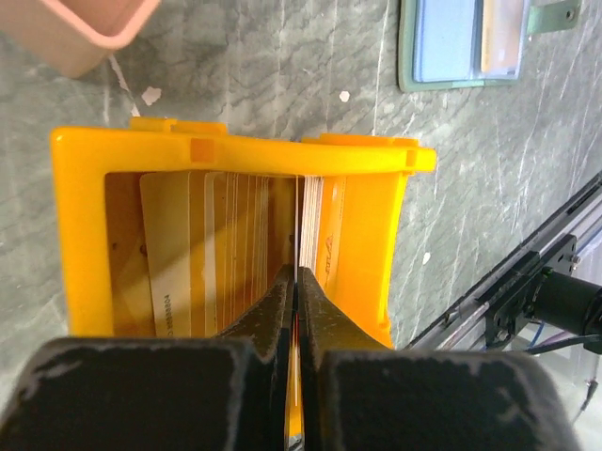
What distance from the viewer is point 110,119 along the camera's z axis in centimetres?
15.4

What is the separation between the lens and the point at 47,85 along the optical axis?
139 millimetres

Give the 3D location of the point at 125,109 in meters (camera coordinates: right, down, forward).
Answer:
(-0.075, -0.051, 0.157)

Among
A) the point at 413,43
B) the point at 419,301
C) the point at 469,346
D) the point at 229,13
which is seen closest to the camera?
the point at 229,13

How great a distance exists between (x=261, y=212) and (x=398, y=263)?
0.478ft

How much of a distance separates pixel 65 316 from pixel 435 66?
0.863 ft

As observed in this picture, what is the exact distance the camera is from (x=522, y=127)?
0.354 m

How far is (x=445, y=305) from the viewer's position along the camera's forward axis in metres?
0.350

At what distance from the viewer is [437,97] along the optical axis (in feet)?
0.891

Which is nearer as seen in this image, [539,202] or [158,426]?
[158,426]

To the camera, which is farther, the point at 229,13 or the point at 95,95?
the point at 229,13

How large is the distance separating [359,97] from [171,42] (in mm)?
116

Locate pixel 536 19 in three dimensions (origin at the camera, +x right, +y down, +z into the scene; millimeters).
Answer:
(203, -179, 312)

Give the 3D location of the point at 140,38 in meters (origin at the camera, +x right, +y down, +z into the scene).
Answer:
(-0.067, -0.080, 0.153)

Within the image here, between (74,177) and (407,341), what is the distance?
0.307 metres

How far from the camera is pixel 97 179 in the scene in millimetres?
88

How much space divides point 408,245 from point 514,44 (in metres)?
0.184

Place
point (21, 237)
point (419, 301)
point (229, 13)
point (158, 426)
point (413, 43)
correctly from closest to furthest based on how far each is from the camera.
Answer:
point (158, 426), point (21, 237), point (229, 13), point (413, 43), point (419, 301)

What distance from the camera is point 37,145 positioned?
0.142 meters

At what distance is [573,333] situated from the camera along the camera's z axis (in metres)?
0.410

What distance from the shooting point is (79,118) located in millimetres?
148

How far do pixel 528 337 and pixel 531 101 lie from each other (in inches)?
12.03

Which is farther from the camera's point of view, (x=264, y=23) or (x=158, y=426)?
(x=264, y=23)
